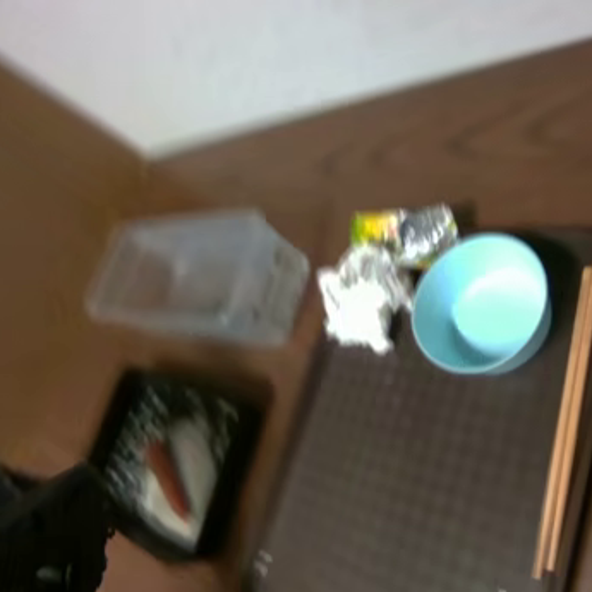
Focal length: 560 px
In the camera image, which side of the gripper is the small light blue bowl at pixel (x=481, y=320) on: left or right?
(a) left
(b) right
b
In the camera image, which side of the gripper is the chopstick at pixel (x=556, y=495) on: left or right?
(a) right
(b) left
a
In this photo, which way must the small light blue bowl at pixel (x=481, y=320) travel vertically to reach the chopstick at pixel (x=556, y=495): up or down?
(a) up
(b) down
b
